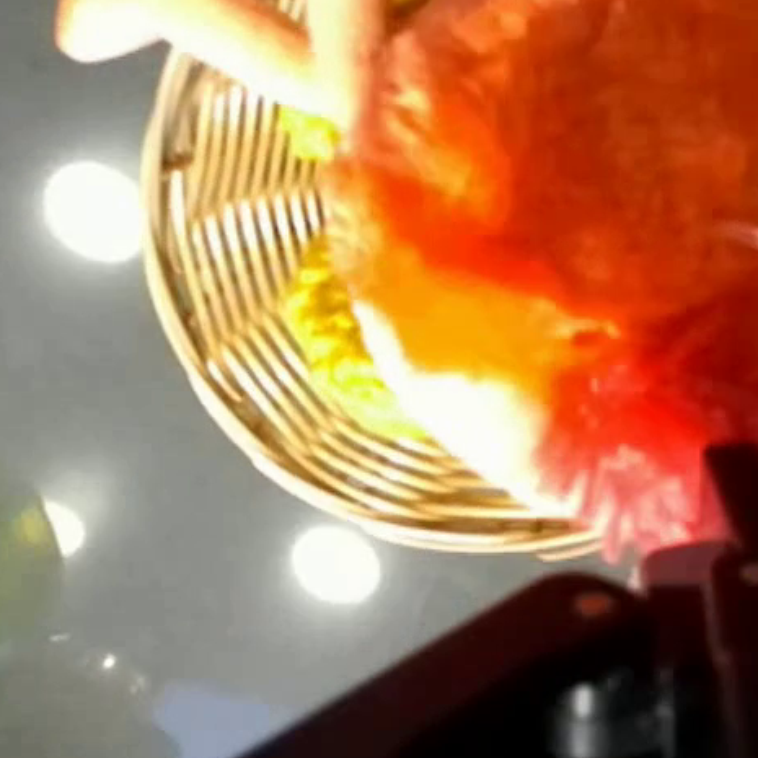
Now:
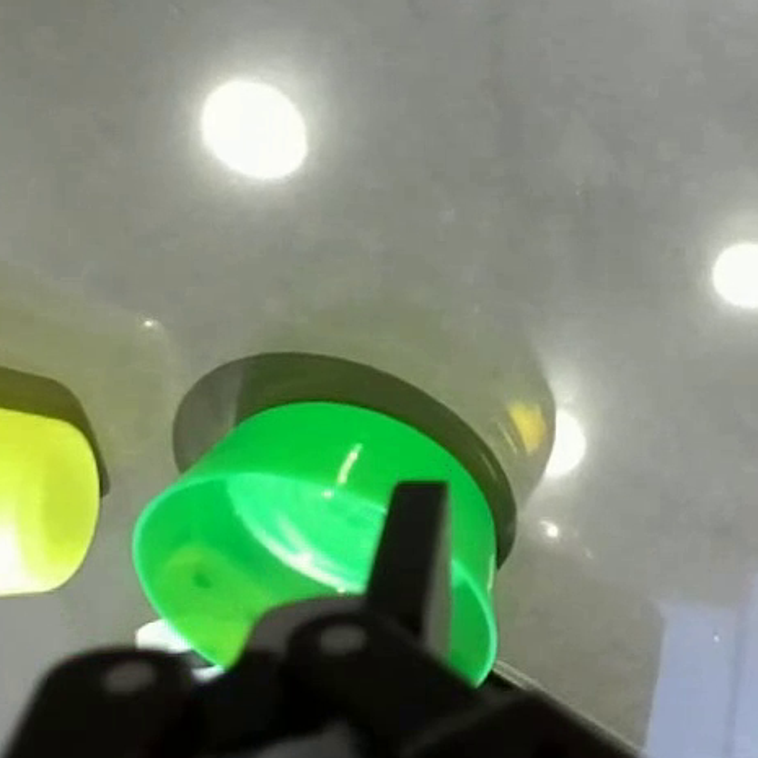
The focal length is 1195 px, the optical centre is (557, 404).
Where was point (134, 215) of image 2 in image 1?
out of view
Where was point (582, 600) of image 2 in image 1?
[49, 722]
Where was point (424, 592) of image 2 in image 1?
on the gripper
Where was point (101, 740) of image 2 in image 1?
on the gripper
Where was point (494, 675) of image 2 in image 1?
out of view
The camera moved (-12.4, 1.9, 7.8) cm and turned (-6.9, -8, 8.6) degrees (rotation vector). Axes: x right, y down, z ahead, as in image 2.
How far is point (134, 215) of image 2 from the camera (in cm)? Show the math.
Match in image 1: out of view, so can't triangulate
Depth by eye ≈ 34.9 cm
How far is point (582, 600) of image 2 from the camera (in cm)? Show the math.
Match in image 1: (49, 722)
Lens distortion: small
Without the rotation = (49, 722) rotated by (6.9, 8, -8.6) degrees = (284, 617)
Parallax in x = 284 - 582 = -298 px
Pixels from centre = 284 - 557 = -273 px
Depth = (focal length × move right - pixels from centre × move ahead) / parallax = (1195 × (-12.4) - (-273) × 7.8) / (-298) = (-14818 - (-2129.4)) / (-298) = -12688.6 / (-298) = 42.6 cm
